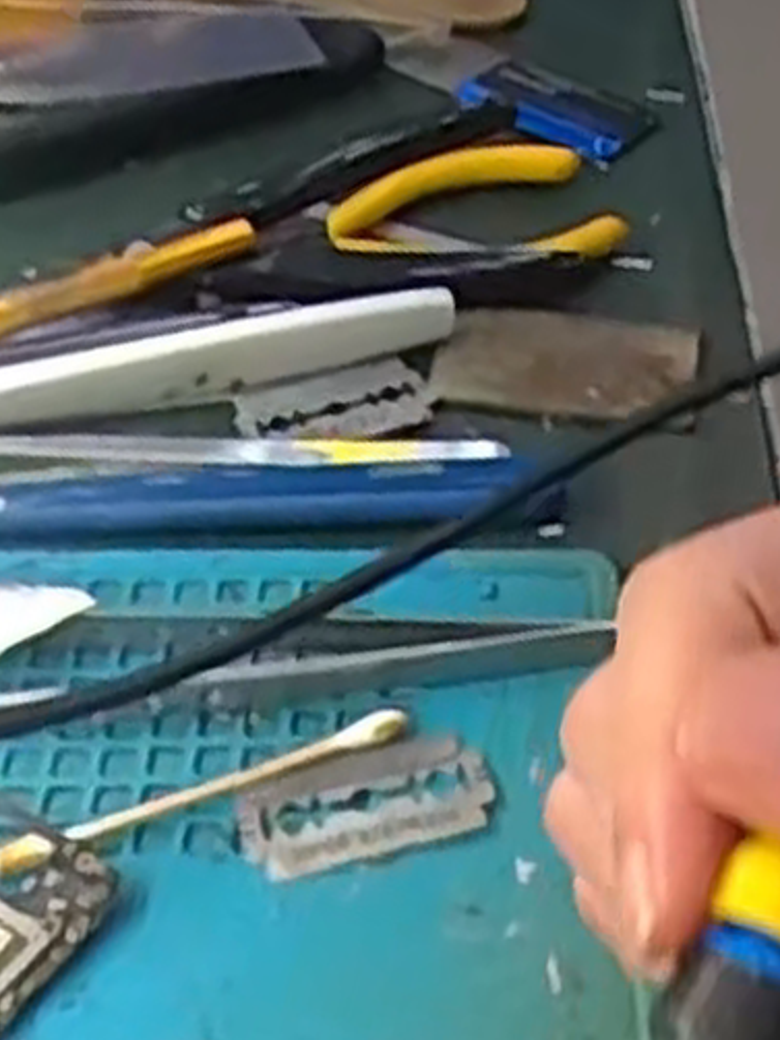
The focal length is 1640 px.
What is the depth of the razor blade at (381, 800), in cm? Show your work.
Endpoints: (238, 845), (492, 773)
Actual size ≈ 4.5 cm
Apparent size = √((492 - 238)² + (845 - 773)²) = 264 px
Depth = focal length · actual size / apparent size = 1640 · 4.5 / 264 = 28.0 cm
